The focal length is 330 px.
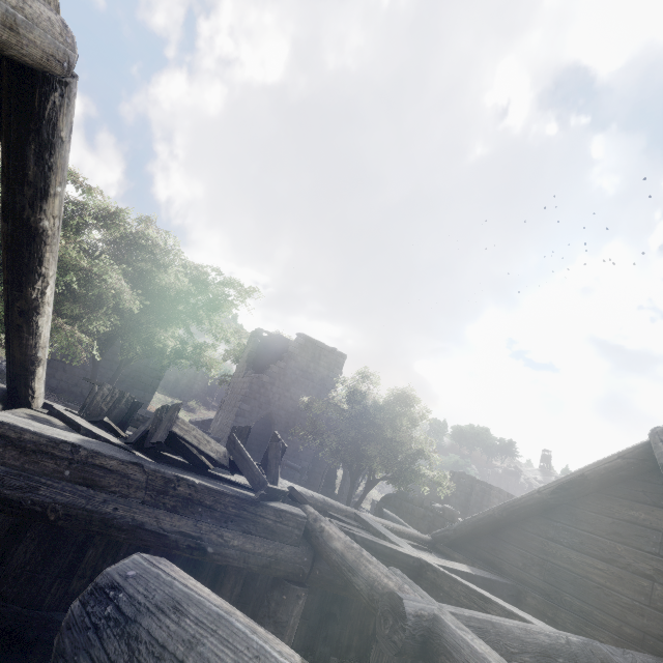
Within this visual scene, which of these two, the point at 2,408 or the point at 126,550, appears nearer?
the point at 2,408

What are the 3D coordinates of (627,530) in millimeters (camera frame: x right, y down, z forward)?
(4886, 3294, 5477)

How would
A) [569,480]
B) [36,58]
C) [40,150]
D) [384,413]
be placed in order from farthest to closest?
[384,413] > [569,480] > [40,150] > [36,58]

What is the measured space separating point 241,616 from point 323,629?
8037mm

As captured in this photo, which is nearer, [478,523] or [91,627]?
[91,627]

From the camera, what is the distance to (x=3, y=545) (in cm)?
530

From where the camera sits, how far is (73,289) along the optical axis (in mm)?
8859

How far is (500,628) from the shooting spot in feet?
10.6

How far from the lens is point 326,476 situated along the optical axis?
89.5ft

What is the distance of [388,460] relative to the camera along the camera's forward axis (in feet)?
48.8

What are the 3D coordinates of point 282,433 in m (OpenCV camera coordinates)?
(-3.20, 6.63, 21.53)

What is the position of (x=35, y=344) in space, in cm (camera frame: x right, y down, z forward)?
(-385, 17, 432)

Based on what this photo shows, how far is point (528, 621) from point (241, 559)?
3520mm

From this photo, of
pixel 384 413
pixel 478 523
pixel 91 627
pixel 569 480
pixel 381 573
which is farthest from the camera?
pixel 384 413

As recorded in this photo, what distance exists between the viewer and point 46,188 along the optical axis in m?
3.02

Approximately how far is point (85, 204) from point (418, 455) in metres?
16.0

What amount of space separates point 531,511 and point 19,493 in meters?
8.23

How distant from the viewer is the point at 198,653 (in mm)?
989

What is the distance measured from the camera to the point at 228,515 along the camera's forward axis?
434 centimetres

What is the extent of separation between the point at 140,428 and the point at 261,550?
2.32 meters

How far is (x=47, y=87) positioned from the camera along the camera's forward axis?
251 cm

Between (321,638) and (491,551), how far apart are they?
161 inches

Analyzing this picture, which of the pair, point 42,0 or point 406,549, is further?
point 406,549
